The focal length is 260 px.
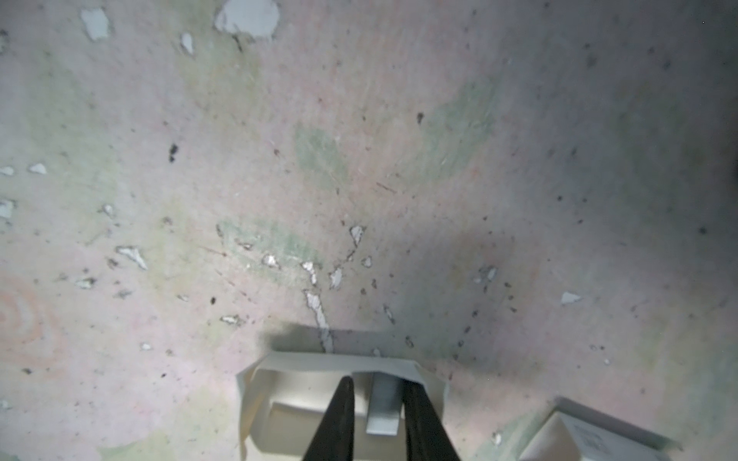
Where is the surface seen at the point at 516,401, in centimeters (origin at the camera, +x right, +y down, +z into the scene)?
(5.6, 5.9, 10.3)

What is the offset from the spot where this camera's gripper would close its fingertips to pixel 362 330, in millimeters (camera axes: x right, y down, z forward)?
(-4, -20, 0)

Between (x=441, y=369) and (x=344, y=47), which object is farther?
(x=441, y=369)

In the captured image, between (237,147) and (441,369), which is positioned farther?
(441,369)

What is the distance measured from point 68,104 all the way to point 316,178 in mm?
73

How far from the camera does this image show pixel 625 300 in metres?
0.09

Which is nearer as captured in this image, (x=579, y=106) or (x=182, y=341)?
(x=579, y=106)

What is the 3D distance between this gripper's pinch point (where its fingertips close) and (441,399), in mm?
26

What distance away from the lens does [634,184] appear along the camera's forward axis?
81mm

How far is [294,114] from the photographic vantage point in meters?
0.08

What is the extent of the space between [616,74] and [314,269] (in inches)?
4.08

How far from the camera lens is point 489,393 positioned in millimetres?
102

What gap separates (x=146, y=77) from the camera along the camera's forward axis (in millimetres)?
73

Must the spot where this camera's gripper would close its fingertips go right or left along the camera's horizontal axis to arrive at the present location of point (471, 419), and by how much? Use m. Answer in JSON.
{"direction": "right", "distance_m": 0.040}

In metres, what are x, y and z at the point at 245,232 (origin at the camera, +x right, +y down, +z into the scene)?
(-0.043, -0.003, 0.085)

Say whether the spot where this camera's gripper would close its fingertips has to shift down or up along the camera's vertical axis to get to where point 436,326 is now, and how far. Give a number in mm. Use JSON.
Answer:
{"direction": "up", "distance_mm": 22}

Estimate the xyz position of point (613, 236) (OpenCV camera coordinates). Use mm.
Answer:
(78, -1, 85)

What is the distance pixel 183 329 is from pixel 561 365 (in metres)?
0.14

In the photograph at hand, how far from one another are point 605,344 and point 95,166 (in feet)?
0.59

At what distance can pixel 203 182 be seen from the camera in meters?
0.08

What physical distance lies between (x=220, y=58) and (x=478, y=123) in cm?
7.5

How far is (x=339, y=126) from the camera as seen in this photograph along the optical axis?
0.08 metres

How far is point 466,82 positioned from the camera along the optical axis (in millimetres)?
73

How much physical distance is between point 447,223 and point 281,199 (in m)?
0.05

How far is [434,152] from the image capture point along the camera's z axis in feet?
0.26
